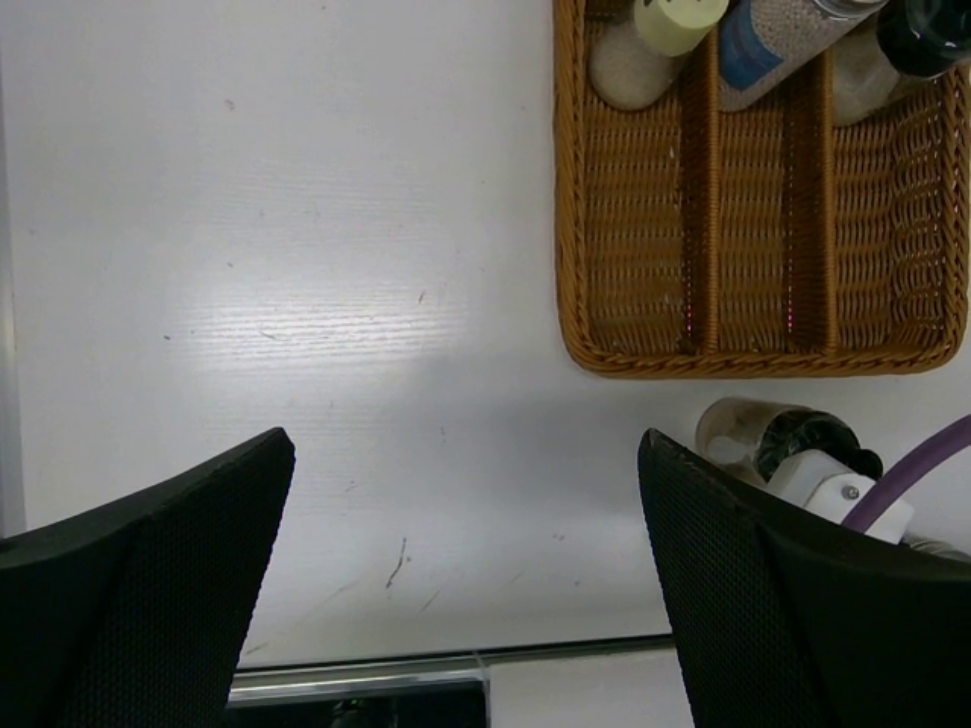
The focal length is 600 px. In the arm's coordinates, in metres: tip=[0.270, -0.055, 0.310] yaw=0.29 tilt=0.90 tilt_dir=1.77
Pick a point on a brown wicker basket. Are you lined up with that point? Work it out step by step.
Brown wicker basket: pixel (763, 241)
Spot straight below the gripper: (433, 395)
Gap right in the image: about 0.256 m
Gap up in the image: about 0.121 m
Image right, in the arm's axes = (cos(yaw), sin(yaw)) = (cos(0.29), sin(0.29)) = (0.958, 0.286)
Image up, in the arm's axes = (-sin(yaw), cos(yaw)) = (-0.286, 0.958)
Move = gap right * image right + gap up * image up = 0.256 * (0.958, 0.286) + 0.121 * (-0.286, 0.958) = (0.211, 0.189) m
Target = tip + move = (0.270, -0.055) + (0.211, 0.189) = (0.481, 0.134) m
Distance to move = sqrt(0.211^2 + 0.189^2) = 0.283 m
Lined up (within 0.02 m)? 0.283 >= 0.02, so no
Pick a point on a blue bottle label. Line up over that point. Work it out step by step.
Blue bottle label: pixel (747, 61)
Spot straight below the gripper: (433, 395)
Gap right in the image: about 0.202 m
Gap up in the image: about 0.223 m
Image right, in the arm's axes = (cos(yaw), sin(yaw)) = (cos(0.29), sin(0.29)) = (0.958, 0.286)
Image up, in the arm's axes = (-sin(yaw), cos(yaw)) = (-0.286, 0.958)
Move = gap right * image right + gap up * image up = 0.202 * (0.958, 0.286) + 0.223 * (-0.286, 0.958) = (0.130, 0.271) m
Target = tip + move = (0.270, -0.055) + (0.130, 0.271) = (0.400, 0.216) m
Distance to move = sqrt(0.130^2 + 0.271^2) = 0.301 m
Already lined up (within 0.02 m)? 0.301 >= 0.02, so no
